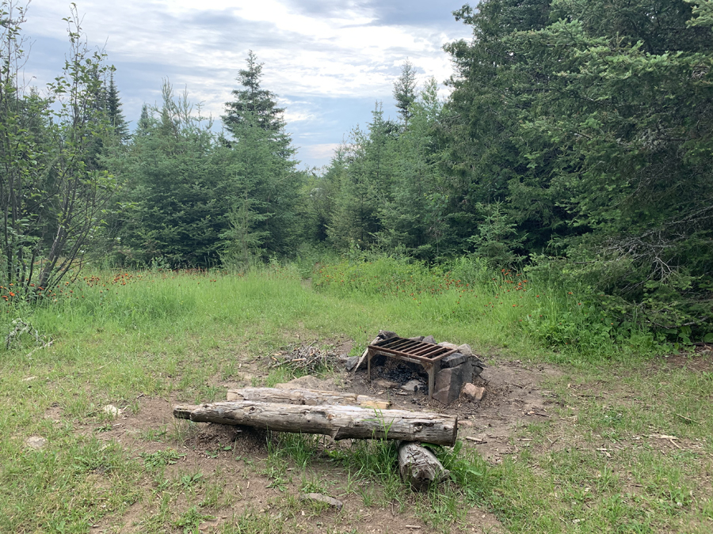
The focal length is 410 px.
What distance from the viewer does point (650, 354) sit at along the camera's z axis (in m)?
5.57

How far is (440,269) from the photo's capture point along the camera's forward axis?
10.6m

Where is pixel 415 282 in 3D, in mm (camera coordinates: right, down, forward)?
(1417, 380, 9922)

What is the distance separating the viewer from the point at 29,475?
2844 mm

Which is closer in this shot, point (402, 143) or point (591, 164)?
point (591, 164)

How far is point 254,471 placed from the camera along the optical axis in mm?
3023

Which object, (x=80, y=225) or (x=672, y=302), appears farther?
(x=80, y=225)

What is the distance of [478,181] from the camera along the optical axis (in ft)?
37.4

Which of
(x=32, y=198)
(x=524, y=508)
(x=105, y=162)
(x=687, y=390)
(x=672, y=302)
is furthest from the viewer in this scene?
(x=105, y=162)

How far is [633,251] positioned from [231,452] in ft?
19.6

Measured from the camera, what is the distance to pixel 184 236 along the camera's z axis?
15211 mm

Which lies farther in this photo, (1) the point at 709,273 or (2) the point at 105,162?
(2) the point at 105,162

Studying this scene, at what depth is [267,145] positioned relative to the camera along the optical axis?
51.9 ft

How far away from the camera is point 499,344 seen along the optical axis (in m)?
6.13

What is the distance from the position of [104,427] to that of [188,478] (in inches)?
46.4

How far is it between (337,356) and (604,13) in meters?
6.76

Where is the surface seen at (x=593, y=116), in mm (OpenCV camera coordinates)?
(3420, -2169, 5957)

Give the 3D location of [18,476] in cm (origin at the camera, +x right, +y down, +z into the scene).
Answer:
(-231, 144, 283)

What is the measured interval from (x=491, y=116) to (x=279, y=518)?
10399mm

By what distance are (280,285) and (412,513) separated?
739cm

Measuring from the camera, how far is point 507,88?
34.5ft

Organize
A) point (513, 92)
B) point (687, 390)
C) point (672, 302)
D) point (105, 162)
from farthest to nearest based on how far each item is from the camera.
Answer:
point (105, 162)
point (513, 92)
point (672, 302)
point (687, 390)

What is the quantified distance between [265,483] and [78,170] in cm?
647
